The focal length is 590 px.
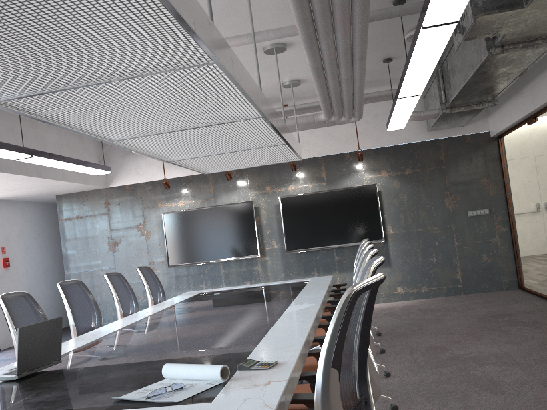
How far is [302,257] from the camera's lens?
9903 mm

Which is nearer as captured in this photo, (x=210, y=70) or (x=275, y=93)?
(x=210, y=70)

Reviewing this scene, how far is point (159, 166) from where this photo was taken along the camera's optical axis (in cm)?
1029

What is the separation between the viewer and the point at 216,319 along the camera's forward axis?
4.65 m

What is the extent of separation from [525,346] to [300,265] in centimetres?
469

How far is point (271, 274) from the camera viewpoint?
9.96 metres

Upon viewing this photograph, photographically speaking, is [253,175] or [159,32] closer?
[159,32]

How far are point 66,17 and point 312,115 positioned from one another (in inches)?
236

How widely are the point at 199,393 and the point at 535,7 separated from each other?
347 cm

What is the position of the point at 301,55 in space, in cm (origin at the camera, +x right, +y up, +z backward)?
(32, 172, -683)

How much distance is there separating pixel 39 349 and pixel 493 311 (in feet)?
20.1

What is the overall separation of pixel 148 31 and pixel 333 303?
375cm

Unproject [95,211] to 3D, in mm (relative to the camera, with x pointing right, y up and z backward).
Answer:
(-3161, -107, -10429)

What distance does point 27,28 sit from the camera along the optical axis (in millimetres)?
2390

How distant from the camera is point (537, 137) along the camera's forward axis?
25.1ft

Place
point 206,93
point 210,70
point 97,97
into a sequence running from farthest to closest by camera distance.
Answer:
point 206,93
point 97,97
point 210,70

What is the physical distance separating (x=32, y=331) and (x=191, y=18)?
192 centimetres

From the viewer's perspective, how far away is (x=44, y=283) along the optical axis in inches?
447

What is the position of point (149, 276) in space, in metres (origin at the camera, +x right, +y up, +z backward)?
(-1.54, -0.89, -7.28)

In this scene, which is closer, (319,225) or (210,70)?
(210,70)

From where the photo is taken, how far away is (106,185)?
1037 cm

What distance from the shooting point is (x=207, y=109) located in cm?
428

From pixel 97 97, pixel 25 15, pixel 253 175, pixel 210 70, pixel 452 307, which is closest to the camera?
pixel 25 15
